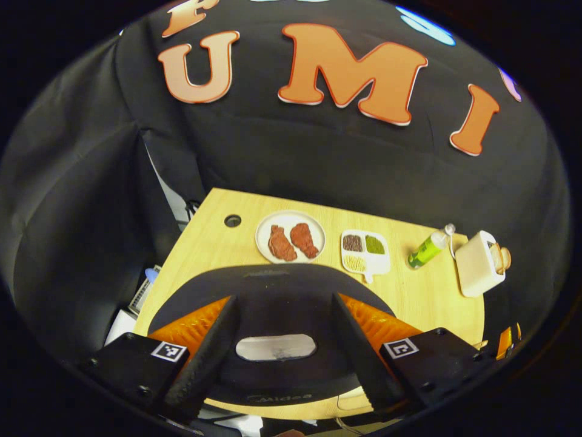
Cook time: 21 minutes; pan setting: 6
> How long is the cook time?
21 minutes
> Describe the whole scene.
A gripper with orange fingers is held over a light wooden table set against black fabric with large orange letters on it. On the table are a white plate with two pieces of what looks like meat, a white divided dish with small portions of food, a green and clear bottle-like container, and a white holder. A dark, rounded pan-like object sits at the front of the table.
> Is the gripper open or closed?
It is open.
> Work out how far point <387, 279> is from the camera's viewpoint. Use millimetres. A rough figure will do.
506
> Looking at this photo, would you say the spot near <427, 250> is nearer to the camera than the plate near <290, 220>?
Yes.
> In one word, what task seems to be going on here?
Cooking
